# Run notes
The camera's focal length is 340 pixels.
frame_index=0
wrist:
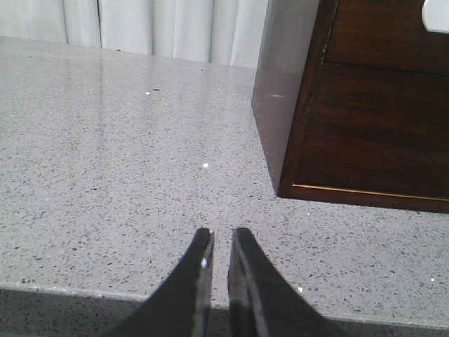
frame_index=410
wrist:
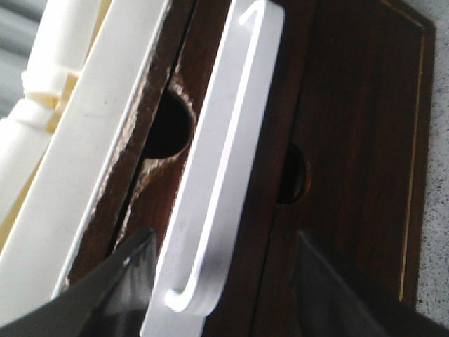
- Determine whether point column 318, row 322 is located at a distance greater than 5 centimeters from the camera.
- yes
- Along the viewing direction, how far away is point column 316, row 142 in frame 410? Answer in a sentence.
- Point column 316, row 142 in frame 410 sits about 21.8 centimeters away.
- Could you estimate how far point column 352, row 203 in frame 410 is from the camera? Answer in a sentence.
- Point column 352, row 203 in frame 410 sits about 22.1 centimeters away.
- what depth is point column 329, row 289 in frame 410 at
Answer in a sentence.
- I'd say 8.2 centimeters.
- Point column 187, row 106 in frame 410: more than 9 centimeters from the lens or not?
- yes
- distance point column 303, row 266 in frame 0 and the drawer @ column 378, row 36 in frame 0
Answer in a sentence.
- My estimate is 16.5 centimeters.
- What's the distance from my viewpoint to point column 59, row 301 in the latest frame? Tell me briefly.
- Around 7.0 centimeters.
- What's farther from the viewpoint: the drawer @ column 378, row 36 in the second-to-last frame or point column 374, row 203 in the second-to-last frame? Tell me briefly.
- Looks like point column 374, row 203 in the second-to-last frame.
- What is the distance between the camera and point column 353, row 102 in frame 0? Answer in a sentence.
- It's about 26.1 centimeters away.
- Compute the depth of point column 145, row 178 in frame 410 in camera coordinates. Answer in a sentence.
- Point column 145, row 178 in frame 410 sits about 17.7 centimeters away.
